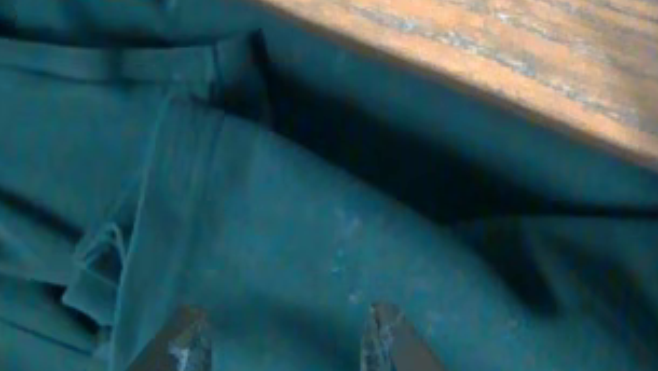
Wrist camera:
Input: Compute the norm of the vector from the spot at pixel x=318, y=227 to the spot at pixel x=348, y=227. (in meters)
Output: That's roughly 0.010 meters.
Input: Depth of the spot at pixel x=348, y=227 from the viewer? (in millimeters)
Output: Its depth is about 240 millimeters.
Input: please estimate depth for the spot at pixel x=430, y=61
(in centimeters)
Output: Around 25.4 centimeters.
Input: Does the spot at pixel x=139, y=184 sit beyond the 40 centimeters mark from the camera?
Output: no
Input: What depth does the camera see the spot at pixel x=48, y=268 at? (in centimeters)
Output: Its depth is about 27.3 centimeters.
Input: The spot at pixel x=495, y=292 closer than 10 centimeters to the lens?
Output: no
